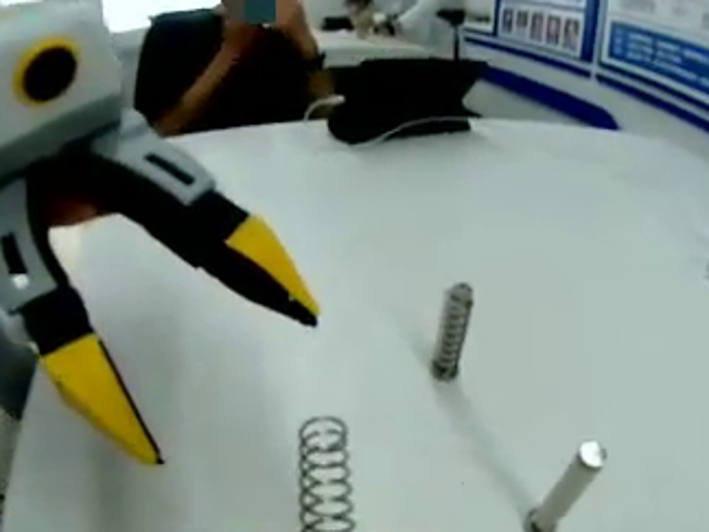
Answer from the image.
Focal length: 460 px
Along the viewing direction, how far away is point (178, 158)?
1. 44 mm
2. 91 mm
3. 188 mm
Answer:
3
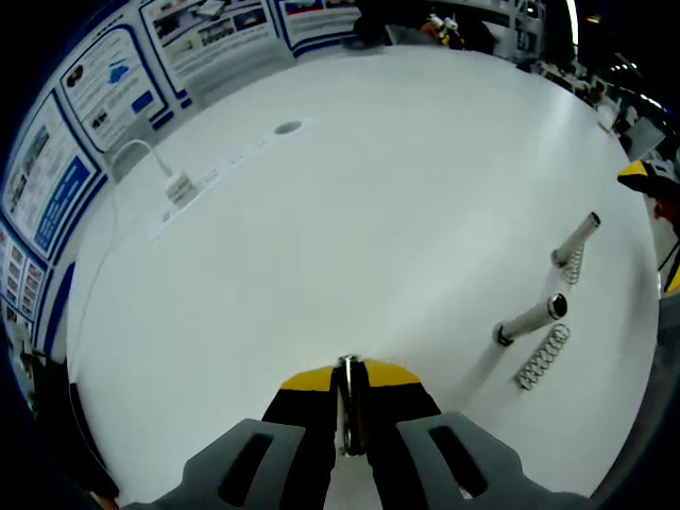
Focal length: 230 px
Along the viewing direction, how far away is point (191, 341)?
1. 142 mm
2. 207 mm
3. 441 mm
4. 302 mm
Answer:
1
